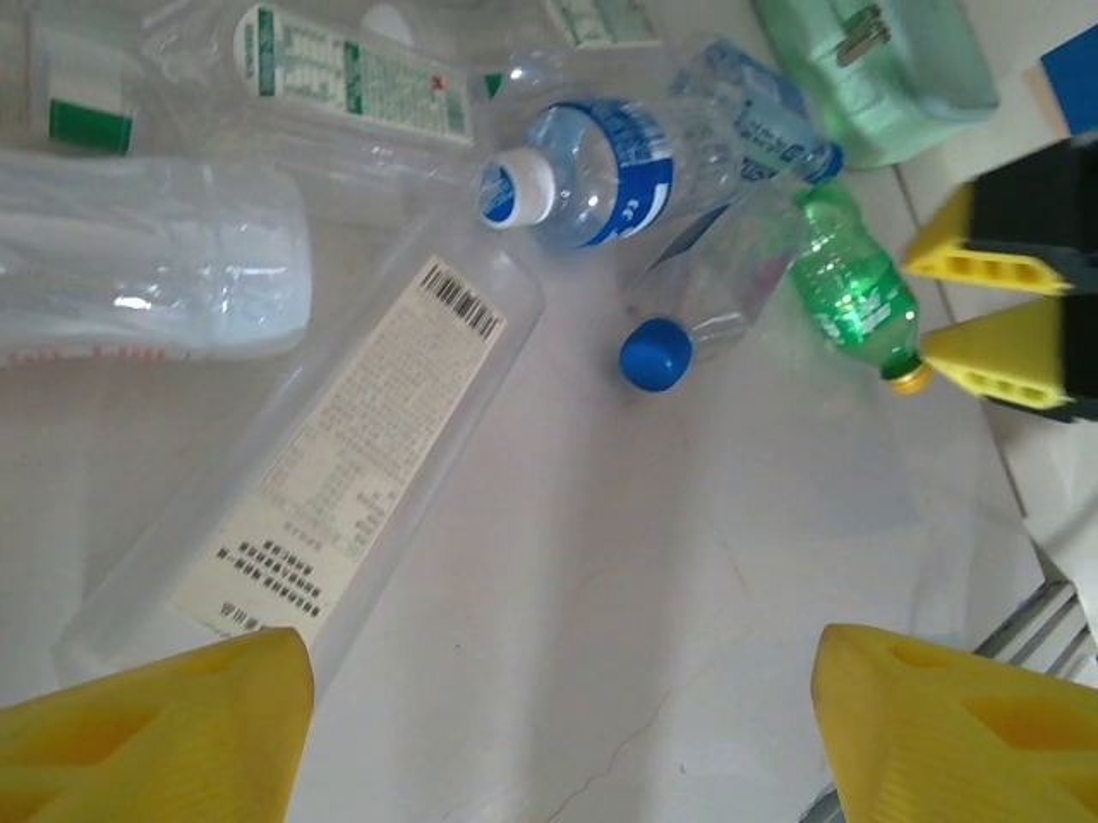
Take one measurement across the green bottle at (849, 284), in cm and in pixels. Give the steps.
Physical size ≈ 16.1 cm
Opposite edges: (796, 196), (914, 391)
Size in pixels = √((914 - 796)² + (391 - 196)²) = 228 px
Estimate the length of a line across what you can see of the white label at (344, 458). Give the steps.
Physical size ≈ 3.2 cm
Opposite edges: (301, 429), (401, 498)
Size in pixels = √((401 - 301)² + (498 - 429)²) = 121 px
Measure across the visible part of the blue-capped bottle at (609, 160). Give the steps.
Physical size ≈ 6.0 cm
Opposite edges: (607, 99), (613, 238)
Size in pixels = √((613 - 607)² + (238 - 99)²) = 139 px
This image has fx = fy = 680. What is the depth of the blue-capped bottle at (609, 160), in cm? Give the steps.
Distance = focal length · physical size / size in pixels = 680 · 6.0 / 139 = 29.4 cm
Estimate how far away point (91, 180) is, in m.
0.161
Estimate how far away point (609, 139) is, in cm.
28.5
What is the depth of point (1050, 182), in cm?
24.9
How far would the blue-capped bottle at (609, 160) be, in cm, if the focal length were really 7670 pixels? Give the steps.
Distance = focal length · physical size / size in pixels = 7670 · 6.0 / 139 = 331.1 cm
